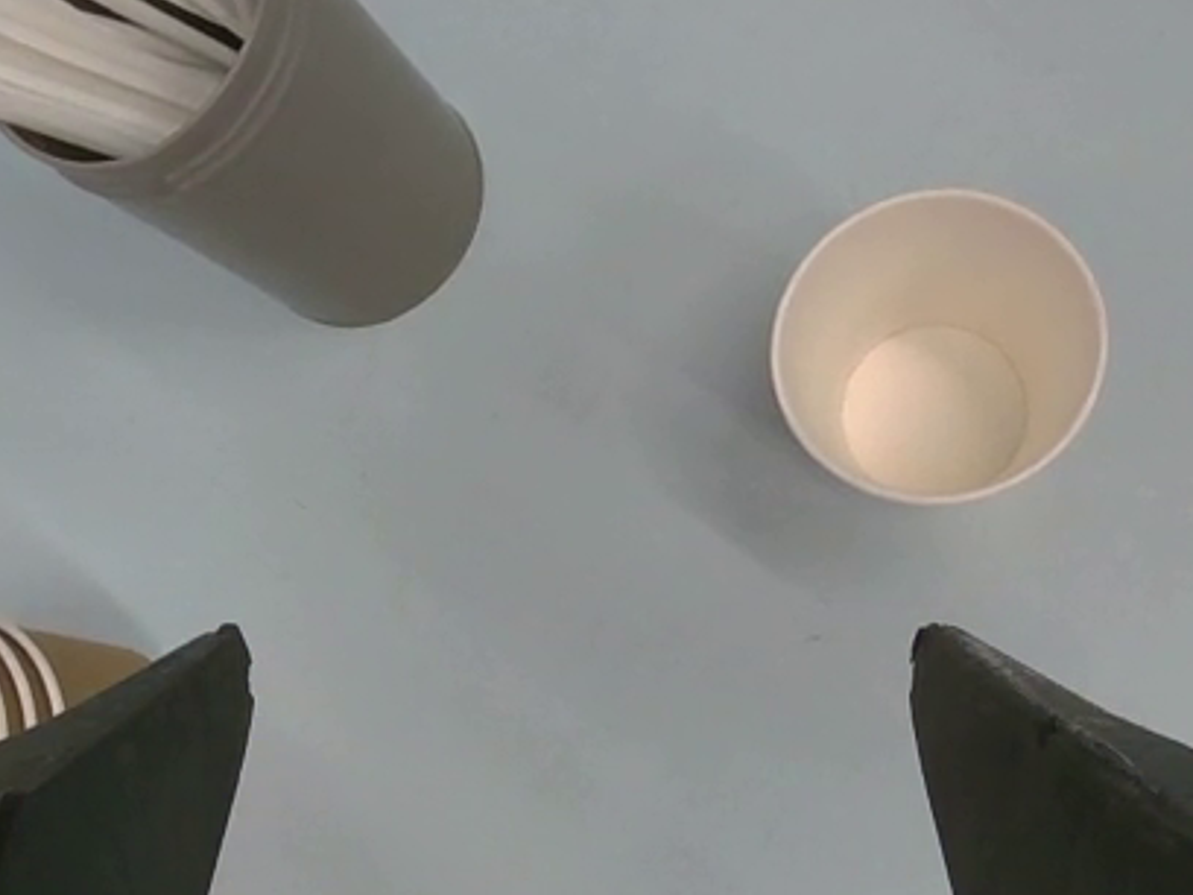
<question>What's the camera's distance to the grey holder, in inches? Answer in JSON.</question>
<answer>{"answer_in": 14.3}</answer>
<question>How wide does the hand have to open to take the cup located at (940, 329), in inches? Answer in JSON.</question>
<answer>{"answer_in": 3.5}</answer>
